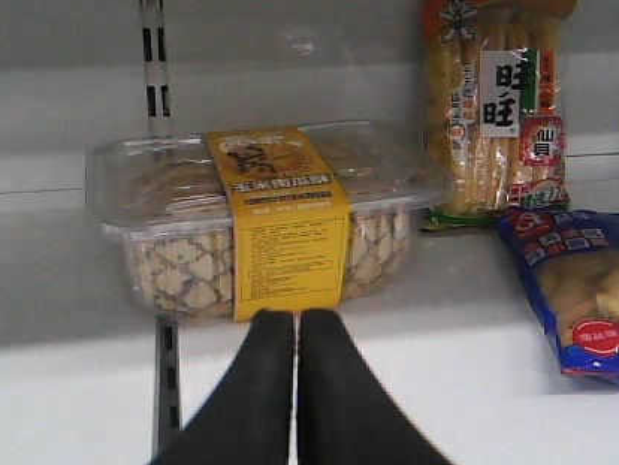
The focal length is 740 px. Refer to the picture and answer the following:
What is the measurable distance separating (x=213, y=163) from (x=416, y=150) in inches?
6.15

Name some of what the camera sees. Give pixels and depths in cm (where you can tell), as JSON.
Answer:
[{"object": "tall snack pack", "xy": [500, 99], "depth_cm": 60.1}, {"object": "yellow band", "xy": [259, 220]}]

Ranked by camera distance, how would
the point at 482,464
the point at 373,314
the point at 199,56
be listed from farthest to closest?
the point at 199,56 → the point at 373,314 → the point at 482,464

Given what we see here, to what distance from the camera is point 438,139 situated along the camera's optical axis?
24.35 inches

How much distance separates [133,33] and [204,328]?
25.9 cm

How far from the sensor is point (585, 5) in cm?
65.5

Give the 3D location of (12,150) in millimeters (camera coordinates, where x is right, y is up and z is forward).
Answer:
(-253, 71, 625)

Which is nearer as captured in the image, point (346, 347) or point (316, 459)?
point (316, 459)

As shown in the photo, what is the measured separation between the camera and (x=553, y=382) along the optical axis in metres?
0.452

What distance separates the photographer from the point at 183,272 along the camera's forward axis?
18.66 inches

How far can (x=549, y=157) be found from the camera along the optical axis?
61.8 centimetres

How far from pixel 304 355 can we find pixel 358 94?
574 millimetres

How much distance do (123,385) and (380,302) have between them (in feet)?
0.591

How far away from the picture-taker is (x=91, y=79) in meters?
0.606

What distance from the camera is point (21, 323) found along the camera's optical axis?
0.501m

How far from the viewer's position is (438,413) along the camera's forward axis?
423 millimetres

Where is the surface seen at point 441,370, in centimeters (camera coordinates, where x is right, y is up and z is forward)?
(8.0, -8.3, 45.7)

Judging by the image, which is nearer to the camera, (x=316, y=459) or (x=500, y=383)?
(x=316, y=459)
